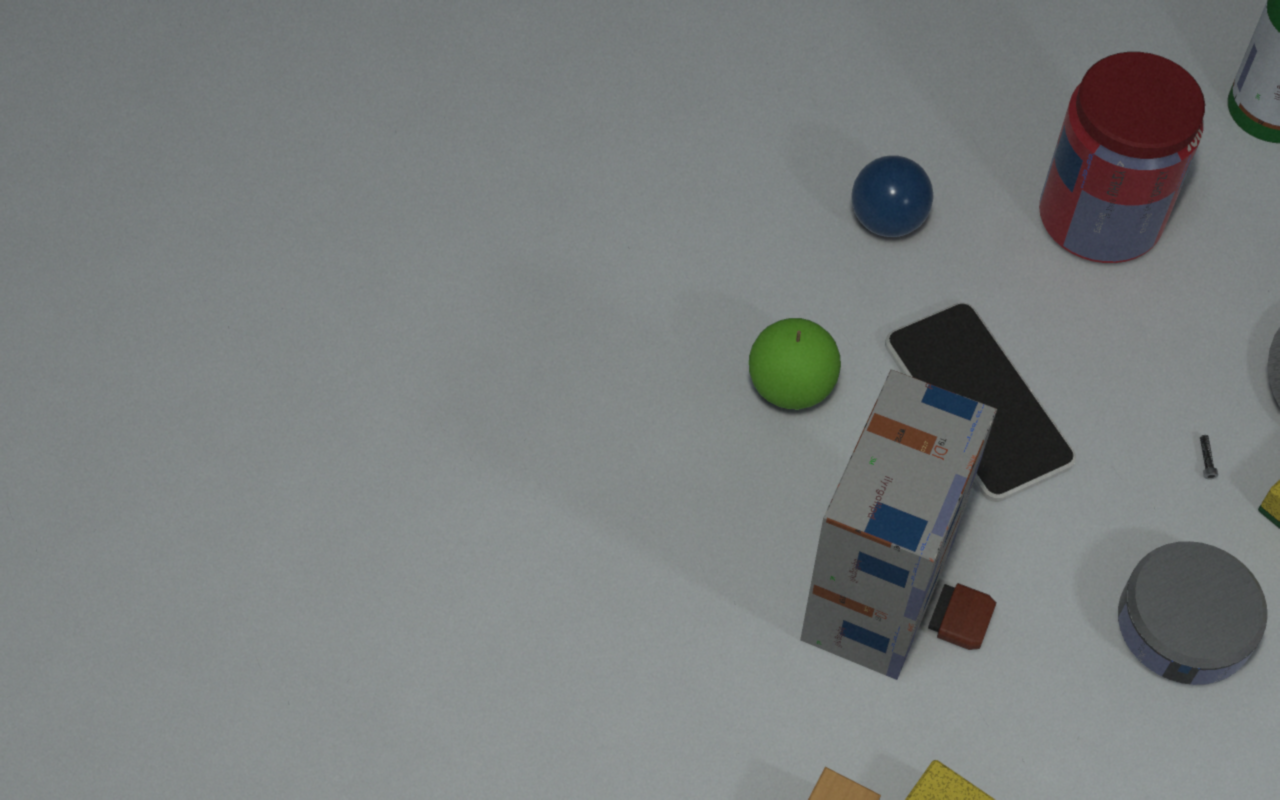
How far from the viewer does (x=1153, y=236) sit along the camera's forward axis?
130.3 centimetres

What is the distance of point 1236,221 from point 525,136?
0.513 m

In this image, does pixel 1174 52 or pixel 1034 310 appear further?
pixel 1174 52

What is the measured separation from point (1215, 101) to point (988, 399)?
1.074ft

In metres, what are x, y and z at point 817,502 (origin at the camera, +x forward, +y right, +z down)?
(1.223, 0.115, 0.067)

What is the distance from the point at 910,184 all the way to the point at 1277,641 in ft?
1.257

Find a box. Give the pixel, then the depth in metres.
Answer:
(894, 522), 1.029 metres

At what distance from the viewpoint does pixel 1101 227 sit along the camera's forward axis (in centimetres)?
128.2

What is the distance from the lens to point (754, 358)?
1.232 m

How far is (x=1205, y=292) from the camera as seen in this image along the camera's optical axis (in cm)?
130.9

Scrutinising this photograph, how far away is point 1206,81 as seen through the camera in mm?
1407

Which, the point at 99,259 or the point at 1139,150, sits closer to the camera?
the point at 1139,150

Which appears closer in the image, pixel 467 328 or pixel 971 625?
pixel 971 625

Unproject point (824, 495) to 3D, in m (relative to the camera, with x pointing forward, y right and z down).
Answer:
(1.226, 0.120, 0.062)

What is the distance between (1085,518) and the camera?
121.8cm

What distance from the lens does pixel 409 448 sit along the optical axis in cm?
124.3

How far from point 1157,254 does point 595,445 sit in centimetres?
42.3

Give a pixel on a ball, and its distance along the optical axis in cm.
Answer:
[892,196], 128.8 cm

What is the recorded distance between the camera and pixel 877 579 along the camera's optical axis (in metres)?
1.062
